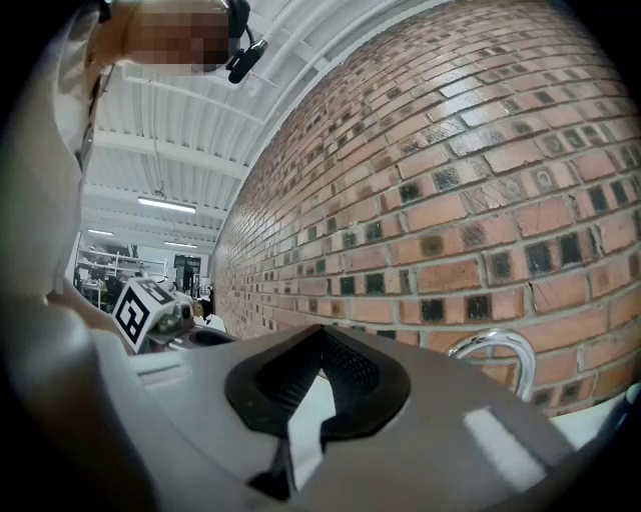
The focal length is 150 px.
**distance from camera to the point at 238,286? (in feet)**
4.1 ft

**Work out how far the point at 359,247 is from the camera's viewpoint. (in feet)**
1.2 ft

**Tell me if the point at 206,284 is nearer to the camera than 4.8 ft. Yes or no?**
No

